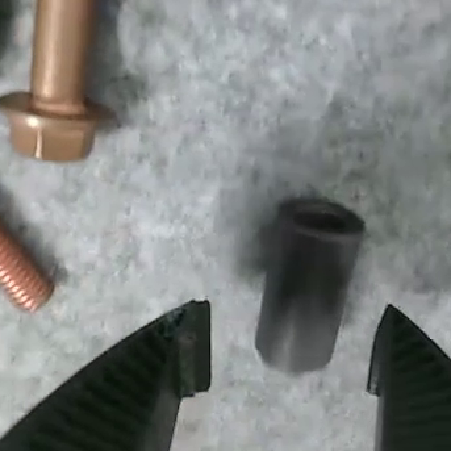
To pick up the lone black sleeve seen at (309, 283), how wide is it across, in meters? About 0.017 m
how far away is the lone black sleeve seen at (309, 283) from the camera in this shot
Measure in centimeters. About 11.8 cm
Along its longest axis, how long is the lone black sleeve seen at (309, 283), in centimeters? About 3.8 cm
